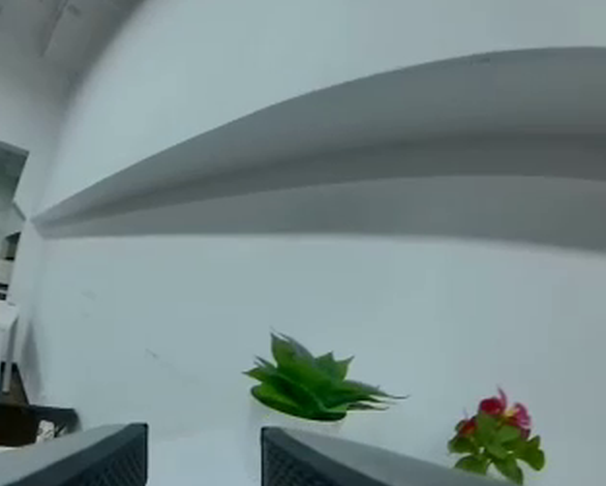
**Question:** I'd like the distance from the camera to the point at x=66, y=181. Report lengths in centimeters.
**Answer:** Looks like 116.3 centimeters.

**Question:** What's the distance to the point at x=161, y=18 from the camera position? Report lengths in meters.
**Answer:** 0.974 meters.

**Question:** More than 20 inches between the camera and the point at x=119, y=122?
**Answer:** yes

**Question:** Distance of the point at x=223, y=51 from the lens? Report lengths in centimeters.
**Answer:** Roughly 57.5 centimeters.

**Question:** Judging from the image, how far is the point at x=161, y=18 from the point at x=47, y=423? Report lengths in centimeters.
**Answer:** It comes to 167.7 centimeters.

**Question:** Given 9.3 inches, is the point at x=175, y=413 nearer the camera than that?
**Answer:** no

